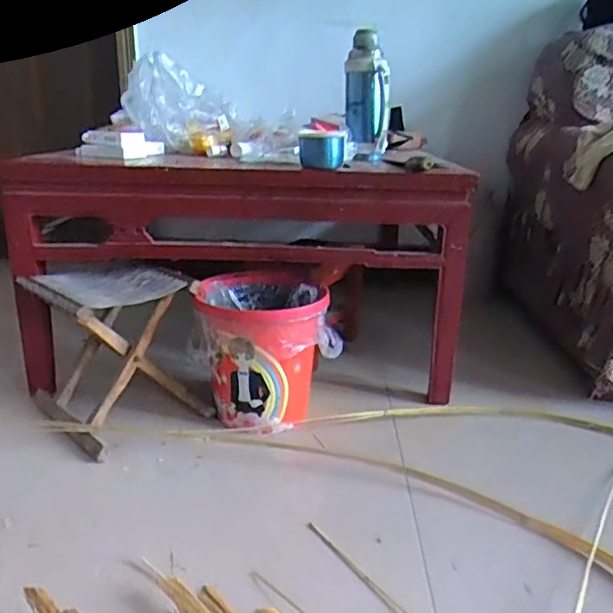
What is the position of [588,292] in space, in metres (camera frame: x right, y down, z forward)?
(0.669, -0.034, 1.412)

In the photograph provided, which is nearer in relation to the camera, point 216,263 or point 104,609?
point 104,609

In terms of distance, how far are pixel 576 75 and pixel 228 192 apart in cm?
111.0

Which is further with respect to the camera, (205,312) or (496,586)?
(205,312)

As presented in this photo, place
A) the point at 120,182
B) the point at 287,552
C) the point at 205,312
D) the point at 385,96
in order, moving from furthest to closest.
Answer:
1. the point at 385,96
2. the point at 120,182
3. the point at 205,312
4. the point at 287,552

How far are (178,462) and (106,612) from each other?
1.042 feet

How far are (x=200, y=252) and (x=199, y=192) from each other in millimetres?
134

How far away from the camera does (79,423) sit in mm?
1184

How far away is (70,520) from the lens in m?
0.929

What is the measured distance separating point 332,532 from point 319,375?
65.9 cm

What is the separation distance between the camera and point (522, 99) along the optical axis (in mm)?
2093

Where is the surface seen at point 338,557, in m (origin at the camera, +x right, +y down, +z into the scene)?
(0.046, 0.365, 0.866)

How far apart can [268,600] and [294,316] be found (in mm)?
501

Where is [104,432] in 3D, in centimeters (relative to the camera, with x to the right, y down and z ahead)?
(-39.3, 24.4, 115.5)

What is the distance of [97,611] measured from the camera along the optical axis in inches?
30.86

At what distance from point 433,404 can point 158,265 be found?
0.687m

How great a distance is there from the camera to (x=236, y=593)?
2.645 feet

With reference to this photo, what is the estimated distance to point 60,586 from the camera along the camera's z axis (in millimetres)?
816

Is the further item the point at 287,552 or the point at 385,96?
the point at 385,96

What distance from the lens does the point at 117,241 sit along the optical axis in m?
1.306

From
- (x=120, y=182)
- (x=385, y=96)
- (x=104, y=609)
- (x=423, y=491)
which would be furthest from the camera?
(x=385, y=96)

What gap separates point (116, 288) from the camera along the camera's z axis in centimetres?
125.1

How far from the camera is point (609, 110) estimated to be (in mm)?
1469
